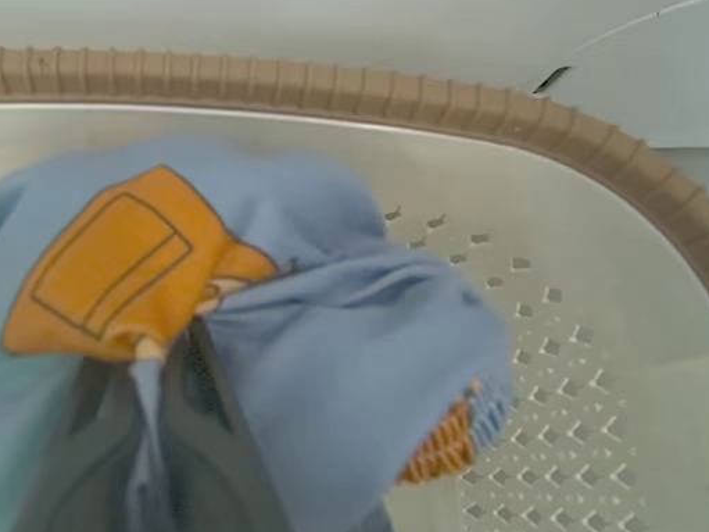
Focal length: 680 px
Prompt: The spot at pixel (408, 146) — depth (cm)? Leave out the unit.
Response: 17.1

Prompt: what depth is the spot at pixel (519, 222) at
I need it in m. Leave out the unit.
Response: 0.187

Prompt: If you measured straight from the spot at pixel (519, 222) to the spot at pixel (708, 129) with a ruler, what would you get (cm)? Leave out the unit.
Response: 18.8

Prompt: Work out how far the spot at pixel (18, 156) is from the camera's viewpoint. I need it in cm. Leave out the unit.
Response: 16.2

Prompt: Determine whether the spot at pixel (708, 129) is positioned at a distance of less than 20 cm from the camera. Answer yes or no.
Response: No

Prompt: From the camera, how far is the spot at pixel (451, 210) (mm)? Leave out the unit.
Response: 192

